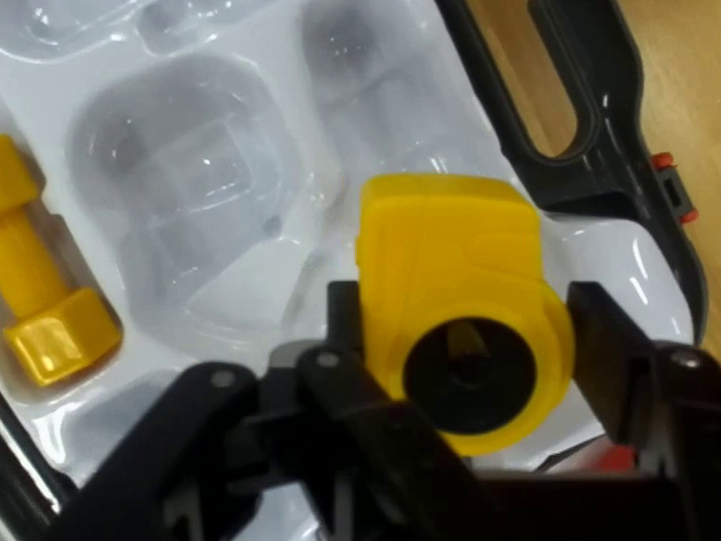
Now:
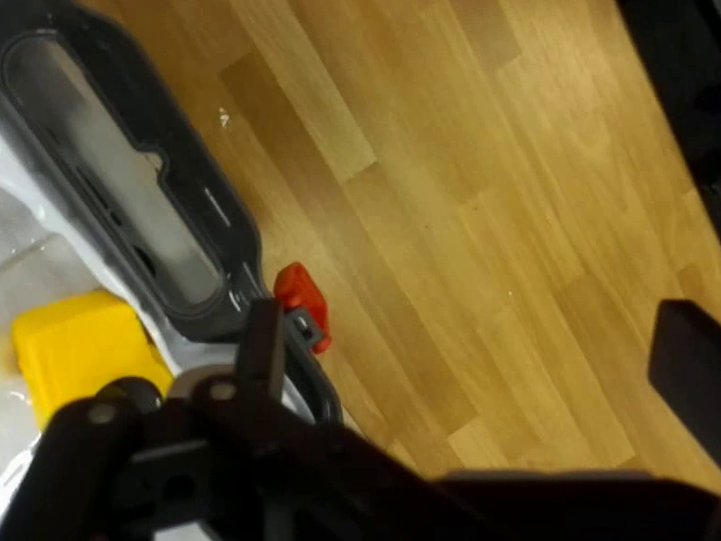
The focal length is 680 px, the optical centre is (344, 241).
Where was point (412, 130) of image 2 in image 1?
[670, 56]
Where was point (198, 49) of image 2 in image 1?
out of view
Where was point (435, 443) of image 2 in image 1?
hidden
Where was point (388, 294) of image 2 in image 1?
hidden
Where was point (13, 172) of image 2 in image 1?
out of view
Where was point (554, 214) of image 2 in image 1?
out of view
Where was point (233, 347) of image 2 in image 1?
[585, 210]
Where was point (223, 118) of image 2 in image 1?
hidden
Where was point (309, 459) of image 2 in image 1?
on the gripper
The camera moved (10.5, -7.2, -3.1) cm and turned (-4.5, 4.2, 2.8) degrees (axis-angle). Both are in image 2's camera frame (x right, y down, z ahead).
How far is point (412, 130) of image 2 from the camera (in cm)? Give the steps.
In image 1: (670, 56)
Lens distortion: small
With the camera's turn undone = (670, 56) rotated by (4.5, -4.2, -2.8) degrees = (607, -10)
Parallax in x = 607 − 412 = 195 px
Pixels from centre = 607 − 344 = 263 px
Depth = (focal length × move right − pixels from centre × move ahead) ÷ parallax = (680 × 10.5 − 263 × (-3.1)) ÷ 195 = (7140 − (-815.3)) ÷ 195 = 7955.3 ÷ 195 = 40.8 cm
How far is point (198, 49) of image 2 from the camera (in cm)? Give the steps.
In image 1: out of view, so can't triangulate
Estimated depth ≈ 37.4 cm
